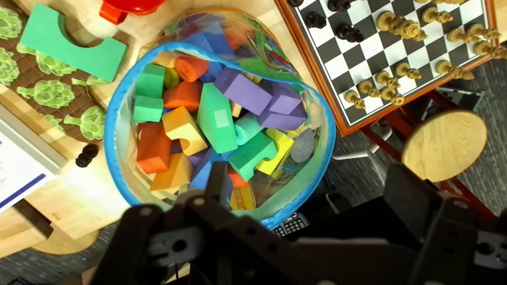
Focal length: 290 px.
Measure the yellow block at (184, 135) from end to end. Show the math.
Real size ≈ 7.8 cm
Edges: (171, 110), (194, 153)
Size in the image = √((194 - 171)² + (153 - 110)²) = 49 px
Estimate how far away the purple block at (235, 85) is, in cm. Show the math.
Real size ≈ 8.1 cm
Edges: (219, 74), (265, 107)
Size in the image = √((265 - 219)² + (107 - 74)²) = 57 px
Distance from the camera = focal length × real size / size in the image = 290 × 8.1 / 57 = 41.2 cm
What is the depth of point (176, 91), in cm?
41.1
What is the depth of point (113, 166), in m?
0.356
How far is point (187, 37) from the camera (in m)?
0.400
